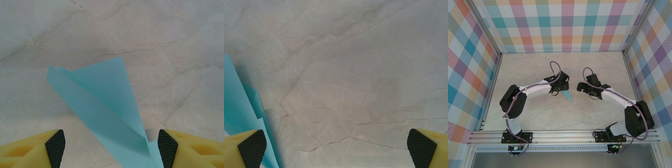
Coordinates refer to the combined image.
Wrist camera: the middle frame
Q1. From the jaws, how far left or right is the blue paper at pixel (235, 99)? A rough figure will do.
A1. 14 centimetres left or so.

Q2. Is the gripper going to be short of the blue paper at pixel (235, 99) even after moving 4 centimetres in the direction it points? Write 1 for yes and 0 for no.
A2. 1

